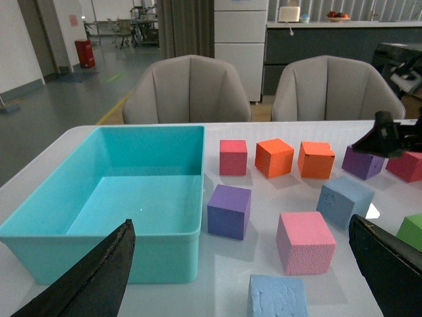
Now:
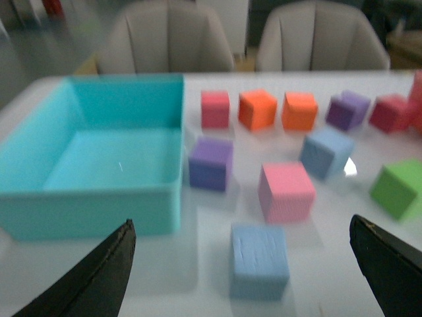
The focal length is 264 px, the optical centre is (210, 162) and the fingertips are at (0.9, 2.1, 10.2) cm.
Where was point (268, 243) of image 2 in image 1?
[288, 298]
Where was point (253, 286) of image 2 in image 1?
out of view
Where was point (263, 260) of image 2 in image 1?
[283, 316]
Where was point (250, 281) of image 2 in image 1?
out of view
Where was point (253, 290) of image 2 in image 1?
out of view
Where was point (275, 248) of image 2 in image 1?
[296, 303]
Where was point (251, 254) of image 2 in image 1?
[271, 309]
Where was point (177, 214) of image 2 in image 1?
[194, 262]
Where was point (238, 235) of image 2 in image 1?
[257, 287]
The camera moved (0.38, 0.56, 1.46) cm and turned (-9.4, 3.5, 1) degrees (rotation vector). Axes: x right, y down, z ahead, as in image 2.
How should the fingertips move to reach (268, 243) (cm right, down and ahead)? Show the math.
Match in image 1: (288, 298)
Lens distortion: small
Corrected for the turn = (288, 298) rotated by (9.4, -3.5, -1) degrees = (268, 244)
Shift in y = 244 - 243 = 1 px, too small to triangulate
Estimated depth ≈ 28.3 cm
Right of the camera = (x - centre x) · depth / focal length = (268 - 210) · 28.3 / 264 = 6.2 cm
Down from the camera = (y - centre y) · depth / focal length = (243 - 162) · 28.3 / 264 = 8.7 cm
From the fingertips = (right, down, depth) - fingertips = (6.2, 8.7, 28.3) - (0.9, 2.1, 10.2) = (5.3, 6.6, 18.1) cm
If I closed now, would that point be between the fingertips? no
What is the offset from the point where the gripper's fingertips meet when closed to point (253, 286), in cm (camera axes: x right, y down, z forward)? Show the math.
Match in image 1: out of view, so can't triangulate
Estimated depth ≈ 27.1 cm
Right of the camera ≈ 4.4 cm
Down from the camera ≈ 12.9 cm
From the fingertips = (right, down, depth) - fingertips = (4.4, 12.9, 27.1) - (0.9, 2.1, 10.2) = (3.5, 10.8, 16.9) cm
If I closed now, would that point be between the fingertips? no
